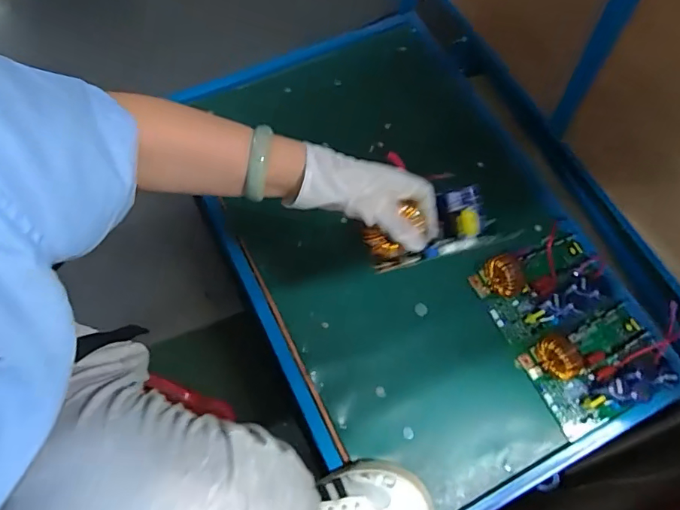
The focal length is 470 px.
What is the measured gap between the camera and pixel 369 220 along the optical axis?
43.7cm

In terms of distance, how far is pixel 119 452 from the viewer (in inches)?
11.65

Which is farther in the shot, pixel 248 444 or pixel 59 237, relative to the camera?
pixel 248 444

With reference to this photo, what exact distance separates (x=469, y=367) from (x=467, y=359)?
1.1 cm

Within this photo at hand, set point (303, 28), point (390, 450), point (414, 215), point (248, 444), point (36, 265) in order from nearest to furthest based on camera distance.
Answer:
point (36, 265) < point (248, 444) < point (414, 215) < point (390, 450) < point (303, 28)

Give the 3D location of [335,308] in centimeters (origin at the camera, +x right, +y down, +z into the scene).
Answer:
(-0.7, 8.6, 75.3)

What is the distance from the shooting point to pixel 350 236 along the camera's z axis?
0.802m

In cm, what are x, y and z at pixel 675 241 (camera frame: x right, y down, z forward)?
(43.3, -1.7, 62.0)

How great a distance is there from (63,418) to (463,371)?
1.786 ft

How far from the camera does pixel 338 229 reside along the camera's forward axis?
2.639 feet

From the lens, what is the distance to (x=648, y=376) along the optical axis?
67.7 cm

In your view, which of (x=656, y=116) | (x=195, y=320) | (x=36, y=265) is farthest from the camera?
(x=195, y=320)

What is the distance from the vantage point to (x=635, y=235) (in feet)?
2.260

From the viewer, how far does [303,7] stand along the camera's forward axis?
1536 mm

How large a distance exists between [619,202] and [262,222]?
0.541 meters

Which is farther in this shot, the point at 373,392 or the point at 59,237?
the point at 373,392

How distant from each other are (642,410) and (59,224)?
785 millimetres

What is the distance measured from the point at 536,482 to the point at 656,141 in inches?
18.76

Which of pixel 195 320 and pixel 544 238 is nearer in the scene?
pixel 544 238

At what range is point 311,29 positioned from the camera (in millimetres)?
1563

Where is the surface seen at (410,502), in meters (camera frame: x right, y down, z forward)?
(0.086, 0.303, 0.575)

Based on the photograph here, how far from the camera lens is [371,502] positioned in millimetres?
578

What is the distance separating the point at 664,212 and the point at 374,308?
0.412 metres
